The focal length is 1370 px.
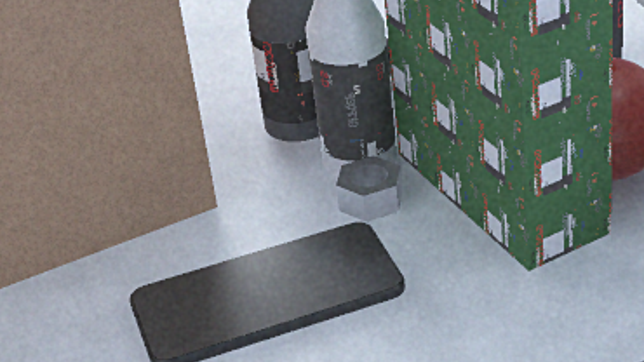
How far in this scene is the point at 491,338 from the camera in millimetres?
767

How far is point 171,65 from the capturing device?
83.1 centimetres

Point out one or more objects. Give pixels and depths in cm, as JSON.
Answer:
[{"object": "bottle", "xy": [282, 44], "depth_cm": 90.7}, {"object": "phone", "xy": [263, 294], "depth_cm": 80.9}]

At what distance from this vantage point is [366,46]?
33.54 inches

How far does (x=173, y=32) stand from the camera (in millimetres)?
821

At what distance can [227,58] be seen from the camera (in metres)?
1.057

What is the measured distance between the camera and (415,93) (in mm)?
864
